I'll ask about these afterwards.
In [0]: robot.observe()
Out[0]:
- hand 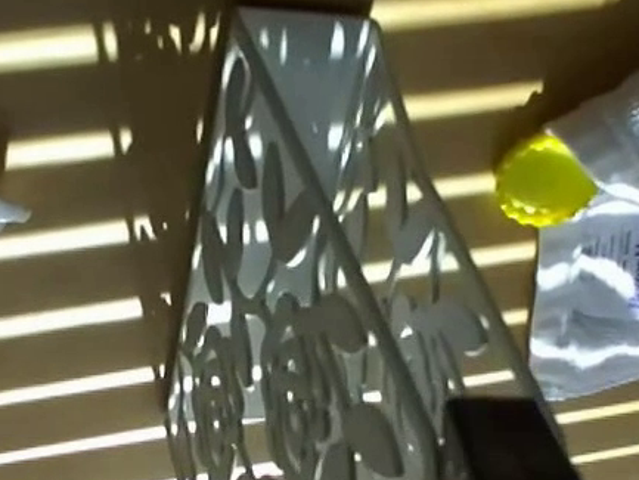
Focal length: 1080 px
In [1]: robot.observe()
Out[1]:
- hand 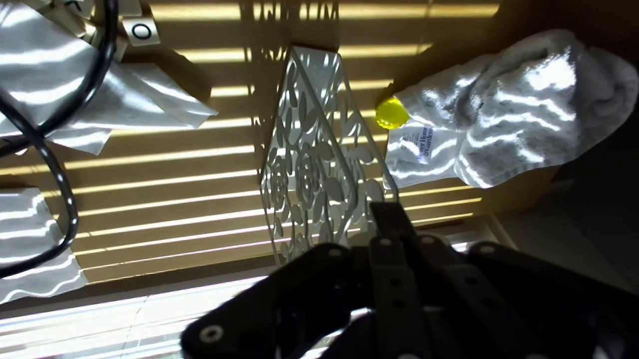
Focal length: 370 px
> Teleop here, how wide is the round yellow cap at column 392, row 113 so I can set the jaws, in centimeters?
My estimate is 2.8 cm.
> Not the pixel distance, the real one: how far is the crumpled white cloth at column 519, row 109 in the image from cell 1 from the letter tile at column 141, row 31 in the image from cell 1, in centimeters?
~31.4 cm
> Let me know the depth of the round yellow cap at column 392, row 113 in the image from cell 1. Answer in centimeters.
It's about 34.1 cm away.
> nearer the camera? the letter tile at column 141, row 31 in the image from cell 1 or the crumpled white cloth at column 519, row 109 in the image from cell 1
The letter tile, by the look of it.
